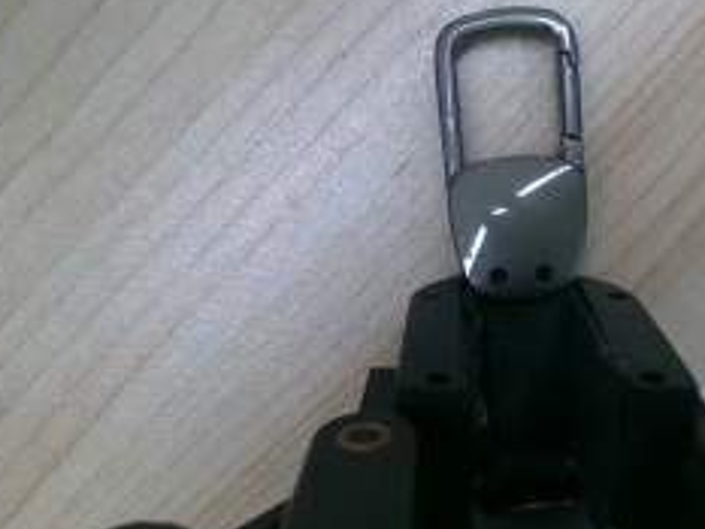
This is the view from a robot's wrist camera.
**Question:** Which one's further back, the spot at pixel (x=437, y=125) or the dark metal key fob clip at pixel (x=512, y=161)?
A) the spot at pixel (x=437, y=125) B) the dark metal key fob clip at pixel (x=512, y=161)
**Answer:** A

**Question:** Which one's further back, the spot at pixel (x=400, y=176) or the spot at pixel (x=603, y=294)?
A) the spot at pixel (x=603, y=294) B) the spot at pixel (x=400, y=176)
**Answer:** B

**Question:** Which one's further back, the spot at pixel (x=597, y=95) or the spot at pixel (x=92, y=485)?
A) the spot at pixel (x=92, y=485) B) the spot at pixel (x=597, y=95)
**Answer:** A

